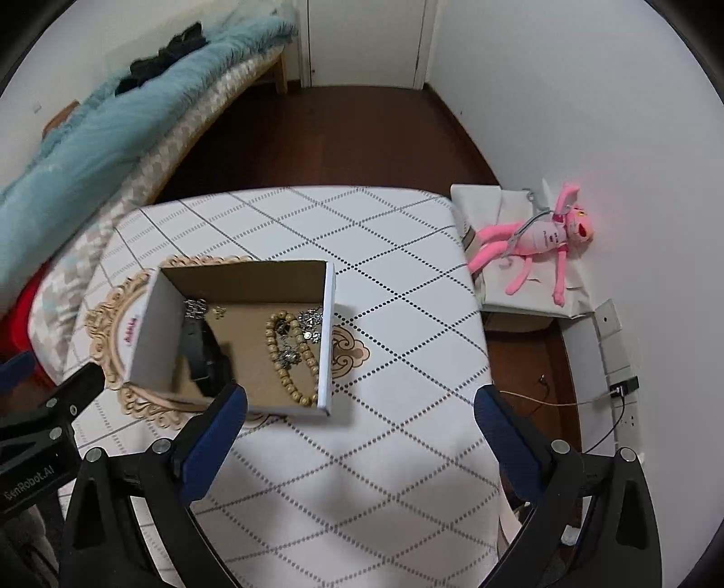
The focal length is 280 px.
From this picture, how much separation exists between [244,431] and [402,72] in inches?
91.66

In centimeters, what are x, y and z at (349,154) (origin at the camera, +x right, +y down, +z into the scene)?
(-4.8, -70.4, 114.3)

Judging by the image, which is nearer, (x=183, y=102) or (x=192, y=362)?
(x=192, y=362)

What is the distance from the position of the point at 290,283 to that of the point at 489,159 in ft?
3.909

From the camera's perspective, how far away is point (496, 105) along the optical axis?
851 mm

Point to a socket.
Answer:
(631, 428)

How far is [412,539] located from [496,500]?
0.089 m

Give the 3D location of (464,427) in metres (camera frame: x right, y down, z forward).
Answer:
(0.100, 0.114, 0.237)

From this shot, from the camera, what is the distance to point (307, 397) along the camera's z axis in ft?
0.785

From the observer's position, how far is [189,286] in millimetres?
253

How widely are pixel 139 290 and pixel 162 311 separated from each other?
125 millimetres

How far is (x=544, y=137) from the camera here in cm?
62.5

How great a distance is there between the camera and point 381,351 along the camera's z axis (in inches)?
10.66

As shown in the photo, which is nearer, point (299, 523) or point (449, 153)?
point (299, 523)

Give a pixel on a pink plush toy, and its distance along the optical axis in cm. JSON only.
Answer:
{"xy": [539, 240], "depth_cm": 60.5}

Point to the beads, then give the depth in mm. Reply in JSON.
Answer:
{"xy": [290, 358], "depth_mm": 256}

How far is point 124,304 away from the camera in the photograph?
0.279 metres

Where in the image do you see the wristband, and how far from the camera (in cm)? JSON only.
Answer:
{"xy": [206, 358], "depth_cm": 20.9}

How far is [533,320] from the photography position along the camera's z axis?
0.644 metres

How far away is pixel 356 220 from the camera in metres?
0.349

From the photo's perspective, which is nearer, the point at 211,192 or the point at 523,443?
the point at 523,443
